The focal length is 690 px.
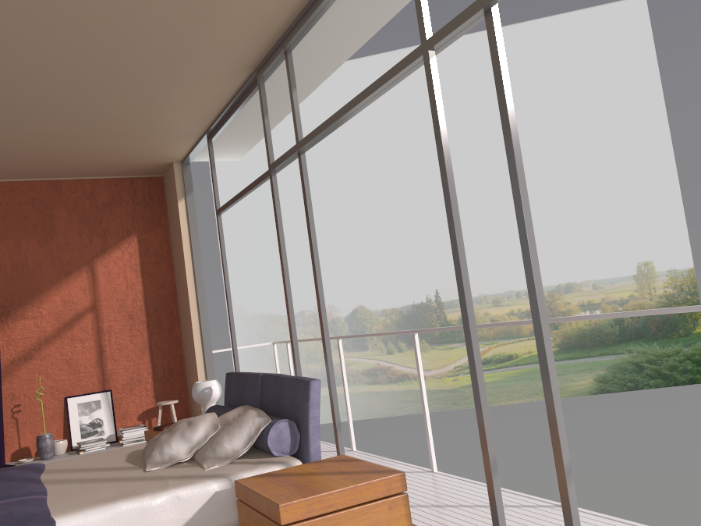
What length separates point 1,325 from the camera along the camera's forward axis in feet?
23.5

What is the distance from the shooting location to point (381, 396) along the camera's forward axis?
24.0 meters

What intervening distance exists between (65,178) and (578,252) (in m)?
18.4

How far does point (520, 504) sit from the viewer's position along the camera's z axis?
3850 mm

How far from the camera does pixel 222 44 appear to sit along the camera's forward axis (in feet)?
15.3

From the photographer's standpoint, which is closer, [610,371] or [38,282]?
[38,282]

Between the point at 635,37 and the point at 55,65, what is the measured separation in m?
22.0

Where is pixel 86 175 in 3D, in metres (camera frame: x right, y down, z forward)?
(-2.88, -0.95, 7.64)

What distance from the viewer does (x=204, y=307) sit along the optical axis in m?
7.45

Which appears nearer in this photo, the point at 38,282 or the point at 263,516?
the point at 263,516

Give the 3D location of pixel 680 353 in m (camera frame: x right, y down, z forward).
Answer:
(10.46, 2.88, 21.71)

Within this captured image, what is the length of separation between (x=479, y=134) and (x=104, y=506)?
21.9 meters

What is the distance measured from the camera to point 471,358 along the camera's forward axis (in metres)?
3.01

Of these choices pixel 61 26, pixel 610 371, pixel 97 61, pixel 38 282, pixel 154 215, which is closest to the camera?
pixel 61 26

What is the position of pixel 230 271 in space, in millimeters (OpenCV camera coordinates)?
(-4417, 329, 25588)

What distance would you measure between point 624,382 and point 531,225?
2140 centimetres

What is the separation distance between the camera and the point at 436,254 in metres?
23.8

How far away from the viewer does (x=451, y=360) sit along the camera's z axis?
23469 millimetres

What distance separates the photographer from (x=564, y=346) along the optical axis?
74.1ft

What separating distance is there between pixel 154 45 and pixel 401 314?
65.4ft

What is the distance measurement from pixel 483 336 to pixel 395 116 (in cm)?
824

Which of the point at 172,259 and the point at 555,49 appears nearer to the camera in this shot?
the point at 172,259

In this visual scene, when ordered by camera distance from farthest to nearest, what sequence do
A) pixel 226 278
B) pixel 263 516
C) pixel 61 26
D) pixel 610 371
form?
1. pixel 610 371
2. pixel 226 278
3. pixel 61 26
4. pixel 263 516
